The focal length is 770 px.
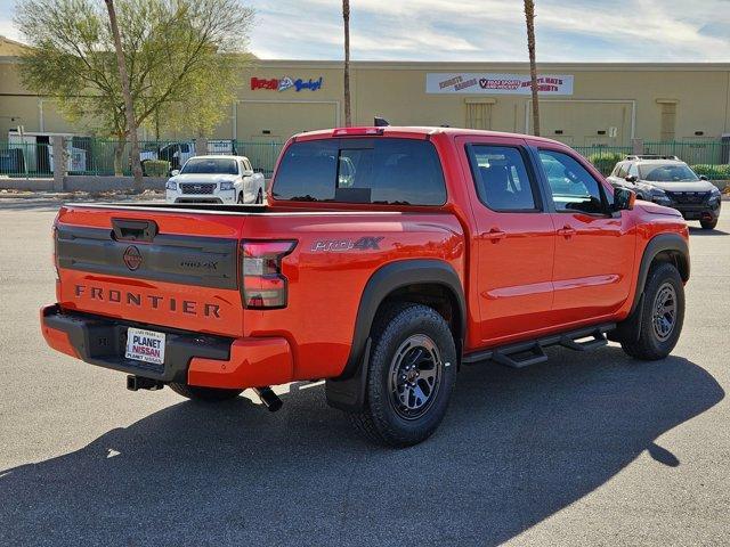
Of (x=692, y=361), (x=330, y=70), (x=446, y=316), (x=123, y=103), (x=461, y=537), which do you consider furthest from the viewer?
(x=330, y=70)

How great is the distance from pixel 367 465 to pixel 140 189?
100 ft

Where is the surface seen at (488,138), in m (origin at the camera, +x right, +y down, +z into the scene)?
(0.87, -0.95, 5.43)

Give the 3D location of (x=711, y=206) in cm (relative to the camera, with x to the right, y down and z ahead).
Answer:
(832, -160, 1856)

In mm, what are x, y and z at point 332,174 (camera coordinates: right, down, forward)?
(-237, -720, 5637)

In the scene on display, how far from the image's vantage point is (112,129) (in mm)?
39312

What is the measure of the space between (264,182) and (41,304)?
17851mm

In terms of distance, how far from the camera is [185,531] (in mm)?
3594

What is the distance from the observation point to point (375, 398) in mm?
4418

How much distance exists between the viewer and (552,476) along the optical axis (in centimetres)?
426

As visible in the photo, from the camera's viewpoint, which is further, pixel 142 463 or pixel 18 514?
pixel 142 463

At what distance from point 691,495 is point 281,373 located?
2.24 meters

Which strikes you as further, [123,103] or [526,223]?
[123,103]

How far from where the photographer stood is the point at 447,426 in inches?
201

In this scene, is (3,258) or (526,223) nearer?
(526,223)

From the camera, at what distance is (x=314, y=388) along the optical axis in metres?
5.95

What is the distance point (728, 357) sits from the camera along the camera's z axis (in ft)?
22.7

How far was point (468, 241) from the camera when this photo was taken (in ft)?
16.2

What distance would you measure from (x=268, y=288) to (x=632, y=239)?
12.1 feet

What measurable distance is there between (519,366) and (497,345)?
0.72ft

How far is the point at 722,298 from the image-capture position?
32.2 feet

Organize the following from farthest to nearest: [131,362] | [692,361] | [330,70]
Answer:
1. [330,70]
2. [692,361]
3. [131,362]

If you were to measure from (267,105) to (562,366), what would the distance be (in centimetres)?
4301
